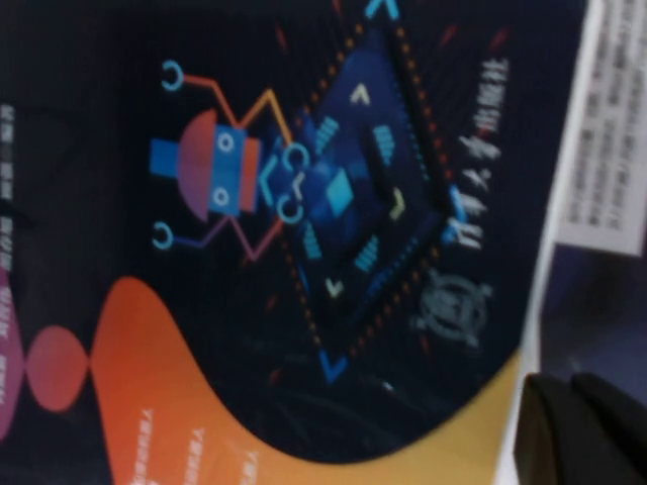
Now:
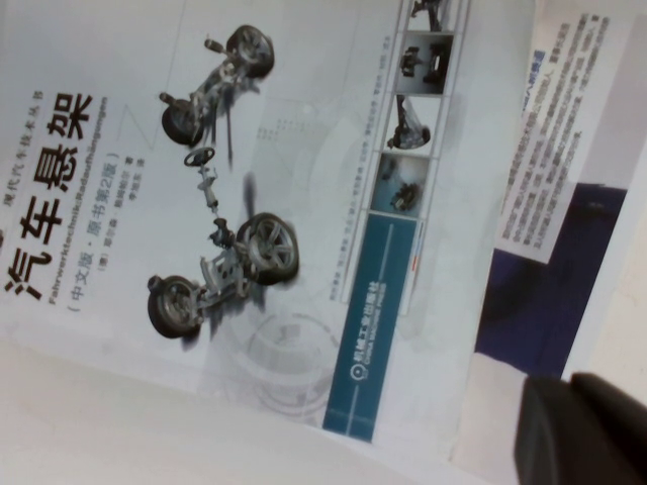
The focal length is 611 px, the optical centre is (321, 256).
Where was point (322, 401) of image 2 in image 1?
out of view
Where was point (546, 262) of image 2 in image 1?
[634, 252]
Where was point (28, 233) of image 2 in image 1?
out of view
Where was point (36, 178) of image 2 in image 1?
out of view
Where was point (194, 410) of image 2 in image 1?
out of view
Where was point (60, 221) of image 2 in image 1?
out of view
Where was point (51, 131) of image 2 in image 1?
out of view
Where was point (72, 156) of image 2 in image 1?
out of view
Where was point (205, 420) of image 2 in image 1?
out of view
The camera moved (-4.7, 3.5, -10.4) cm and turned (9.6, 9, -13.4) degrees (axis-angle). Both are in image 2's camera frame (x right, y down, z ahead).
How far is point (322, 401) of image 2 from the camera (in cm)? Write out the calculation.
Match in image 1: out of view, so can't triangulate
Estimated depth ≈ 25.5 cm
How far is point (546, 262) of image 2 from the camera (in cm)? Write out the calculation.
Match in image 1: (634, 252)
Lens distortion: small
Corrected for the turn = (634, 252) rotated by (-9.6, -9, 13.4) degrees = (508, 411)
Parallax in y = 411 - 262 = 149 px
Pixels from centre = 411 - 256 = 155 px
Depth = (focal length × move down - pixels from centre × move ahead) / parallax = (611 × 3.5 - 155 × (-10.4)) / 149 = (2138.5 - (-1612)) / 149 = 3750.5 / 149 = 25.2 cm
